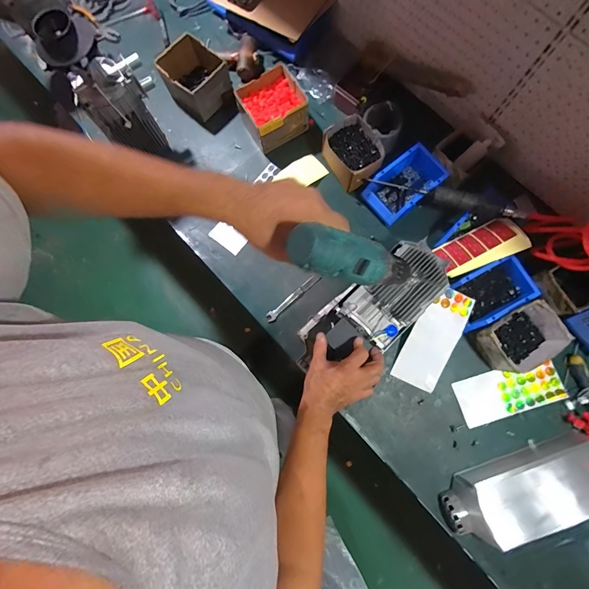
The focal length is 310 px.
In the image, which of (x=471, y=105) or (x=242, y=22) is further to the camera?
(x=242, y=22)

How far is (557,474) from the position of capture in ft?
2.092

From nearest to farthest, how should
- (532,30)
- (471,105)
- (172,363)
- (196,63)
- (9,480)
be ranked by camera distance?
(9,480) < (172,363) < (532,30) < (471,105) < (196,63)

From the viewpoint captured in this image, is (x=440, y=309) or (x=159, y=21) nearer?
(x=440, y=309)

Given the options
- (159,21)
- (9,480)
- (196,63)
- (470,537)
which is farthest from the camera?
(159,21)

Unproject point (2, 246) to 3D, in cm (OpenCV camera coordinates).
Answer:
(-22.8, -3.7, 24.1)

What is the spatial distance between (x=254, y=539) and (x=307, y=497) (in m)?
0.195

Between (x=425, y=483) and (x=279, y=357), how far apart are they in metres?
0.801

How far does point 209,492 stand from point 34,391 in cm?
13.3

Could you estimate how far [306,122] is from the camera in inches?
32.76

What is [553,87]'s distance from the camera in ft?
2.025

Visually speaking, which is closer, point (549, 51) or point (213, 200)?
point (213, 200)

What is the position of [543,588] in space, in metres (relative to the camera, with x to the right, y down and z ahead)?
(0.546, 0.645, 0.679)

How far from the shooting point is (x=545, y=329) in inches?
27.98

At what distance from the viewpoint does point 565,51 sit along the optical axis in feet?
1.859

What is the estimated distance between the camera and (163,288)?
1.593 meters

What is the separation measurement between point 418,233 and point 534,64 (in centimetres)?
38.5

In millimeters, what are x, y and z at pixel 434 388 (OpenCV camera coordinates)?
(337, 226, 743)

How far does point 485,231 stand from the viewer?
0.739m

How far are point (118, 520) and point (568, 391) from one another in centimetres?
94.0

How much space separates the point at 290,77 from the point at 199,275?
3.249 ft

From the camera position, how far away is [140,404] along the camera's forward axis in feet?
0.736

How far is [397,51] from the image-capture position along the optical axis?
80.6cm
